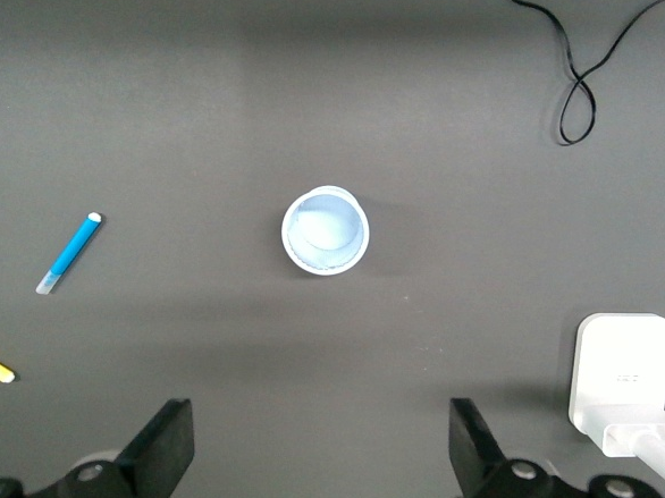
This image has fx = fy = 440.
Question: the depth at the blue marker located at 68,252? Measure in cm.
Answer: 56.7

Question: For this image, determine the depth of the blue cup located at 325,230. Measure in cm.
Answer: 55.6

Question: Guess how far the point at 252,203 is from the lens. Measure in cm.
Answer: 55.7

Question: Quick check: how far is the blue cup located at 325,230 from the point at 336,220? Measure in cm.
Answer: 1.9

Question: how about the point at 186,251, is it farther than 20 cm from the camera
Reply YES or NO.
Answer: YES

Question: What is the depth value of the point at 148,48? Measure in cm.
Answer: 53.1

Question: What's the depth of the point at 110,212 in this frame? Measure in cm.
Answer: 56.7

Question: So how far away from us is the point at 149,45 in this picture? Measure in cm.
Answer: 53.0

